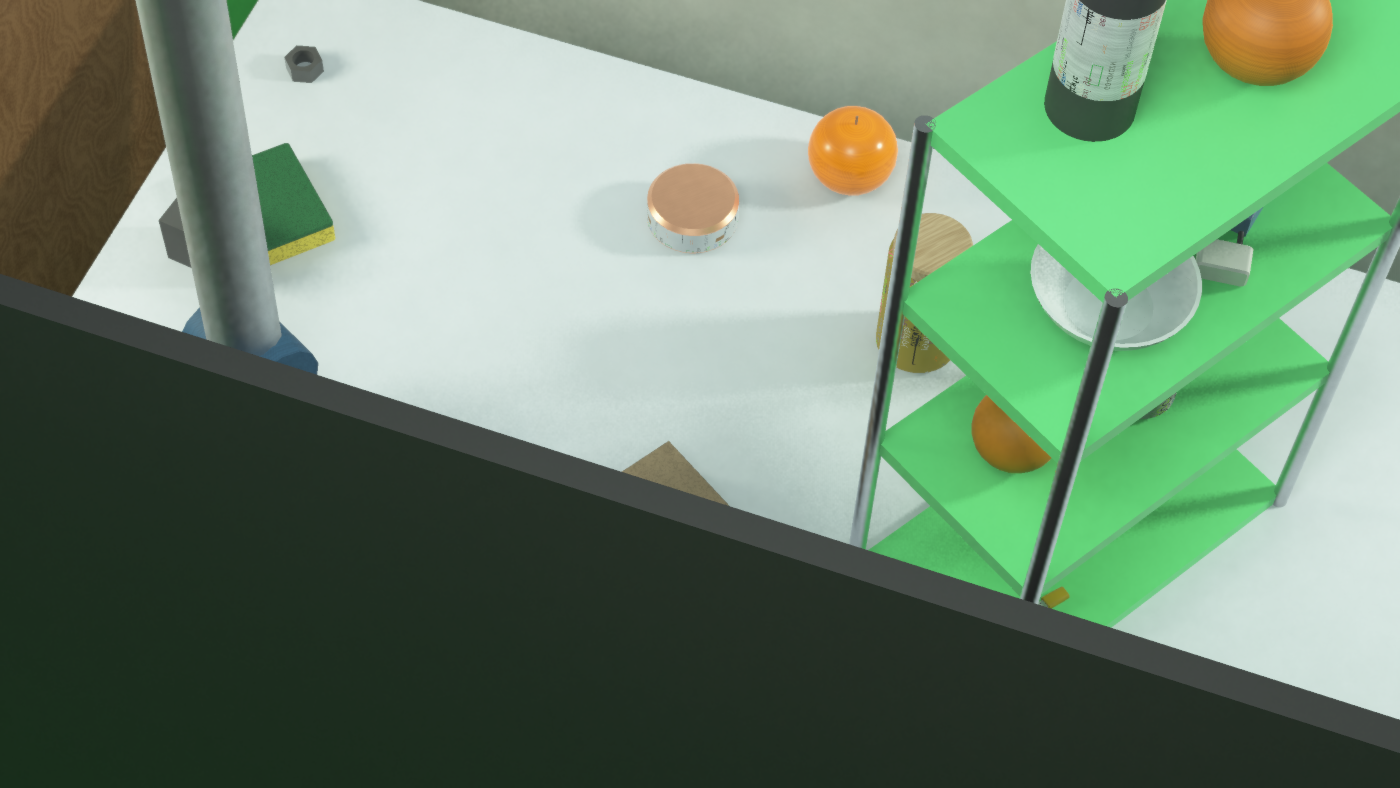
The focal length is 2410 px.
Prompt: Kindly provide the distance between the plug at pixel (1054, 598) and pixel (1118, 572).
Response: 7 centimeters.

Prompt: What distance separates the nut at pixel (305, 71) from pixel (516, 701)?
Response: 89 centimeters.

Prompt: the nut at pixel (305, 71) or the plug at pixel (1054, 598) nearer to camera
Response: The plug.

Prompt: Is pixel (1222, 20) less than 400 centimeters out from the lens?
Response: Yes.

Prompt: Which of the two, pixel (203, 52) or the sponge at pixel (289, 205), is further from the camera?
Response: The sponge at pixel (289, 205).

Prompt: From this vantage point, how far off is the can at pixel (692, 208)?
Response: 221 centimeters.

